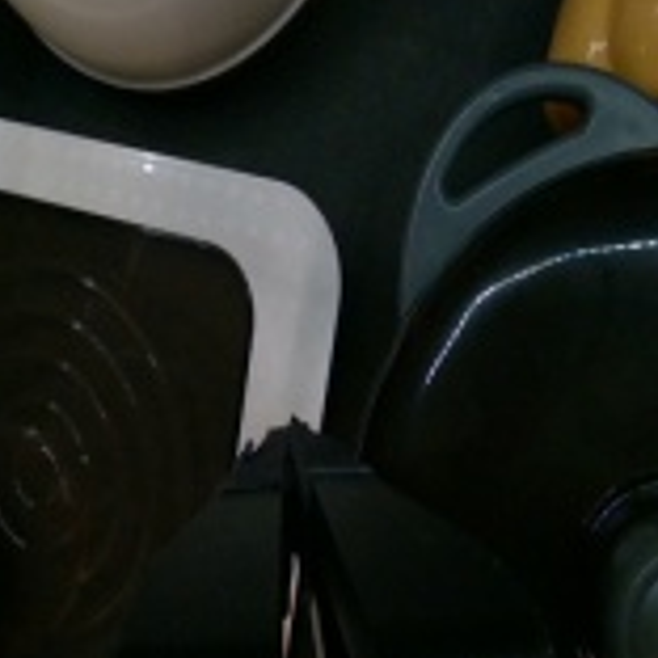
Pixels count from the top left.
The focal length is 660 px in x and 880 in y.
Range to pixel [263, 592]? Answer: It's about 8.2cm away.
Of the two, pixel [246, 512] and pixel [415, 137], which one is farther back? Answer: That would be pixel [415, 137].
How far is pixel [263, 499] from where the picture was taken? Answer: 10.8cm or so.
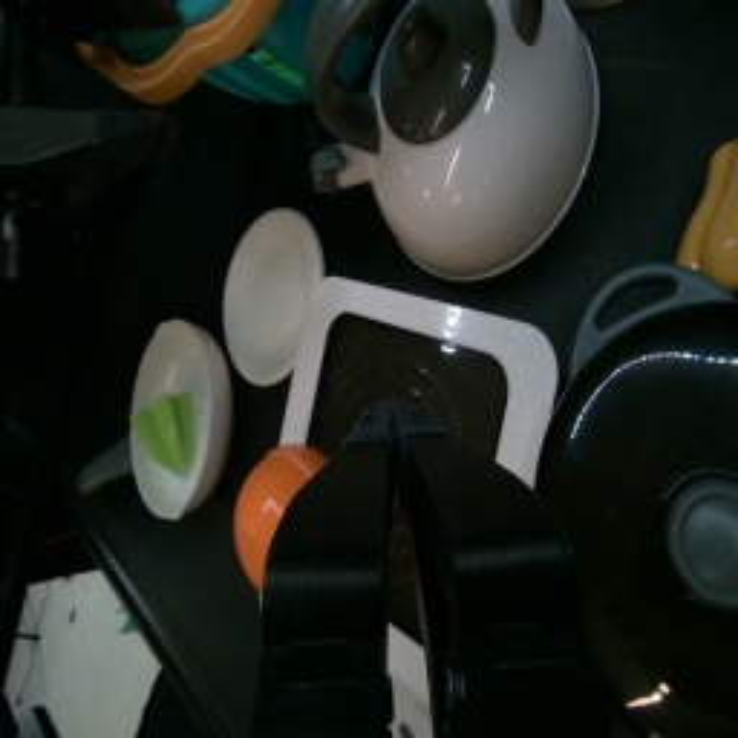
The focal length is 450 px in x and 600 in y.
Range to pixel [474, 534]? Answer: It's about 7.5cm away.
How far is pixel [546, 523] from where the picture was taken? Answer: 7.6cm or so.
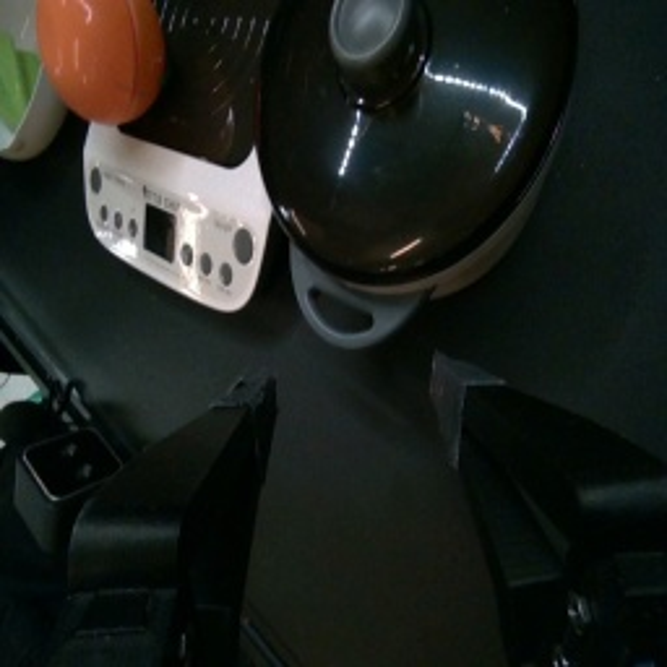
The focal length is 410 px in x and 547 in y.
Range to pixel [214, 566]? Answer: It's about 10.5cm away.
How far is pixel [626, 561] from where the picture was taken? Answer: 7.1cm or so.
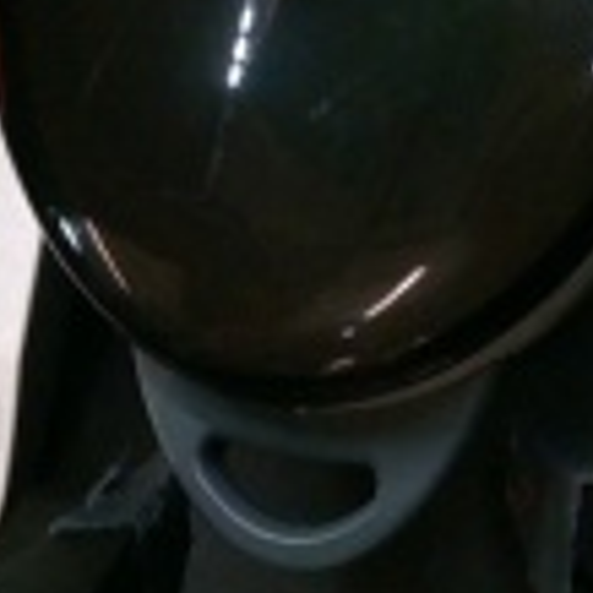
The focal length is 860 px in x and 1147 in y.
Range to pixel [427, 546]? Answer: It's about 15.9cm away.
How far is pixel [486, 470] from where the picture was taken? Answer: 15.5cm or so.
